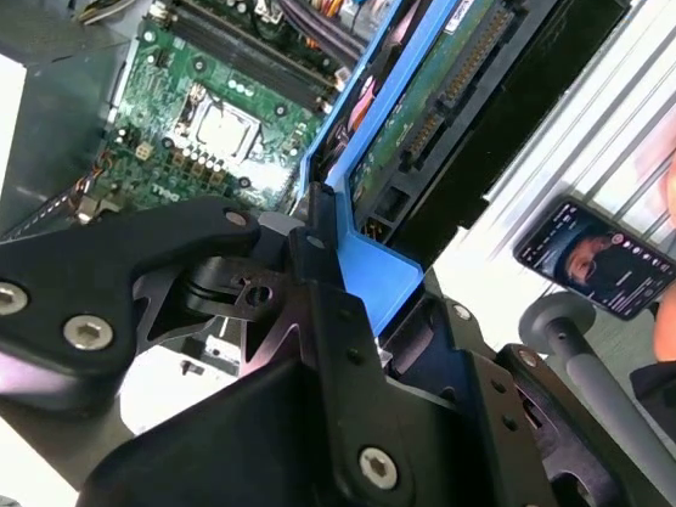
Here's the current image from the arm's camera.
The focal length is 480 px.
the phone measured width - 7.7 centimetres
depth reading for the phone - 47.0 centimetres
the blue bracket at pixel [381, 277] depth estimate - 12.9 centimetres
